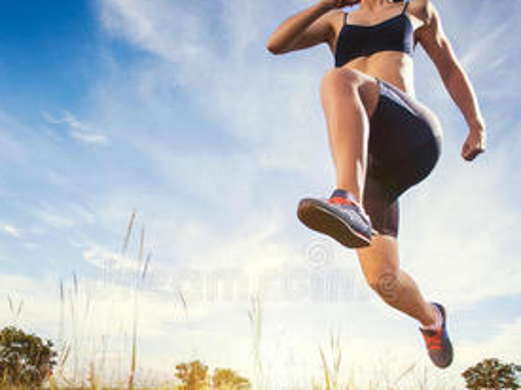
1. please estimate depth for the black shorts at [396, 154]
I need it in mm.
1927 millimeters.
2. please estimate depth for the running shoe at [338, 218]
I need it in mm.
1447 millimeters.
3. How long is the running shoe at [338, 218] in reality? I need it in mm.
223 millimeters.
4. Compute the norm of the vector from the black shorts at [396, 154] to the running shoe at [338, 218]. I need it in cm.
64.2 centimeters.
